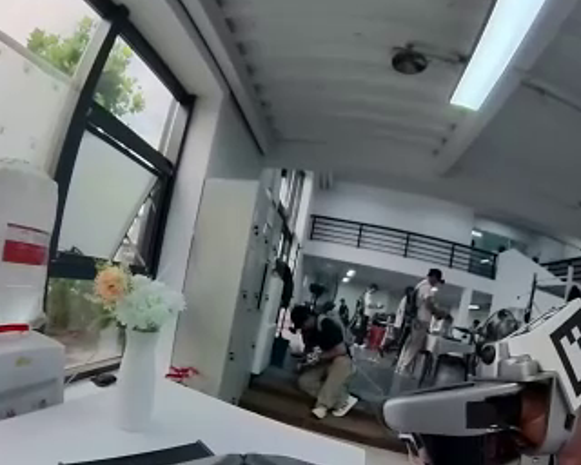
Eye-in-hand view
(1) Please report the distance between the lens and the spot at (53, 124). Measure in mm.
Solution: 1097
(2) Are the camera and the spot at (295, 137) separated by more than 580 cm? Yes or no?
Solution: No
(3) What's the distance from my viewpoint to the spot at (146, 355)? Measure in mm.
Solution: 481
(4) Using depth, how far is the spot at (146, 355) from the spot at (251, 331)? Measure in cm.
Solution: 182.3
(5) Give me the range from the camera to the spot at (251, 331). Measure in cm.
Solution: 220.7
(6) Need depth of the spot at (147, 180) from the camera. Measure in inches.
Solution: 77.1
